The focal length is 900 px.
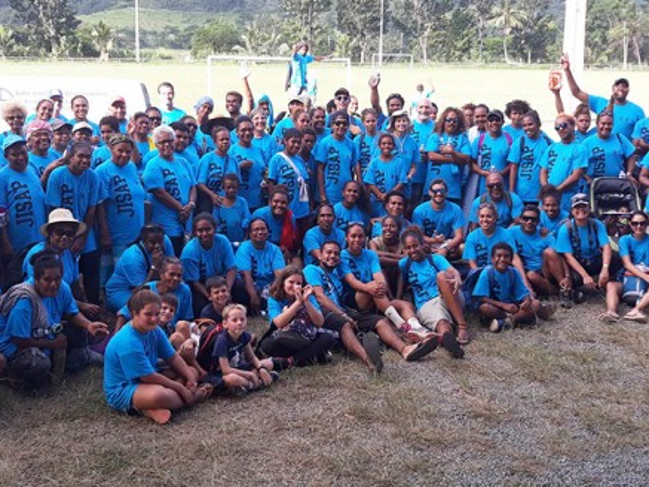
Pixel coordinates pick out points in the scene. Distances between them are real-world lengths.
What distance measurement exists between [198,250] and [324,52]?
69082 millimetres

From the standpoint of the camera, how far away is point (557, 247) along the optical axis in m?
7.71

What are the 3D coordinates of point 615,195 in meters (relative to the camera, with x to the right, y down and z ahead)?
(2.76, -0.46, 8.52)

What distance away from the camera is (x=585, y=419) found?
5167 mm

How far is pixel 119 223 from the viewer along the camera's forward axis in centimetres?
710

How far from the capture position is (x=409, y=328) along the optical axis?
6578mm

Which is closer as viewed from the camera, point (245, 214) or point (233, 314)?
point (233, 314)

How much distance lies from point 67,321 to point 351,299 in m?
2.20

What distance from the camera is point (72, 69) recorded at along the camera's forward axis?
121 ft

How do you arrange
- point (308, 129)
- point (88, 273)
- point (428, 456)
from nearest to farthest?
point (428, 456) → point (88, 273) → point (308, 129)

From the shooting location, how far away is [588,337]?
6823mm

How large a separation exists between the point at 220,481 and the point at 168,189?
3543mm

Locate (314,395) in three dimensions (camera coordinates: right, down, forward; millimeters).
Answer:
(-64, 941, 5555)

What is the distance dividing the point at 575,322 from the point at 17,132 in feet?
16.9

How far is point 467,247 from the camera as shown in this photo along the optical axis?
7.55 m

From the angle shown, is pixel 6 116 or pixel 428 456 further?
pixel 6 116

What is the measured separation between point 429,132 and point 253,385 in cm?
481

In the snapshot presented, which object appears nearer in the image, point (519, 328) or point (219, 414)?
point (219, 414)

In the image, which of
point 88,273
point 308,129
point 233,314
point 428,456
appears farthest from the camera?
point 308,129

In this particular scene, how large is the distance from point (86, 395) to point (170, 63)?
42869 mm

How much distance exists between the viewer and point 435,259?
23.1ft

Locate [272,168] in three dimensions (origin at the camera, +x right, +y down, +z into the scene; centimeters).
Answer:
(-48, -70, 834)

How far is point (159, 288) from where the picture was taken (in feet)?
19.6
